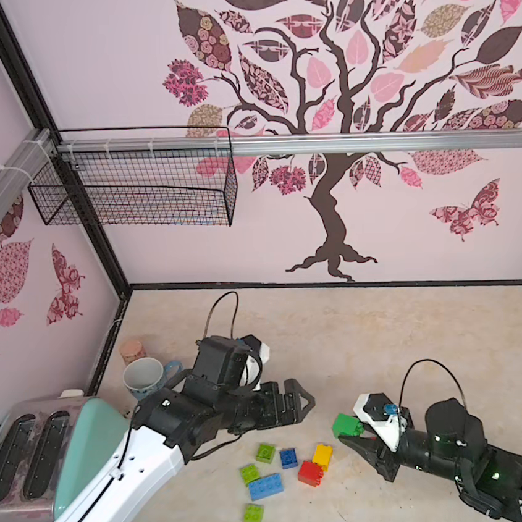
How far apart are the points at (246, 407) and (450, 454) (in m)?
0.284
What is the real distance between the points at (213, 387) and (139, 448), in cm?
11.4
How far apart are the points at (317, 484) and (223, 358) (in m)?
0.435
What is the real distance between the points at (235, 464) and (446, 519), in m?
0.426
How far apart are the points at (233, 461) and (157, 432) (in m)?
0.455
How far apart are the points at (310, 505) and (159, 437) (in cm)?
45.5
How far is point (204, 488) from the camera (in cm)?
89.6
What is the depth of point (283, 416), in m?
0.657
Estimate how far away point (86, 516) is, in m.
0.434
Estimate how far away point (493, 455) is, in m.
0.620
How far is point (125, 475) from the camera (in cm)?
46.7
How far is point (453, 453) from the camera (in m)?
0.590
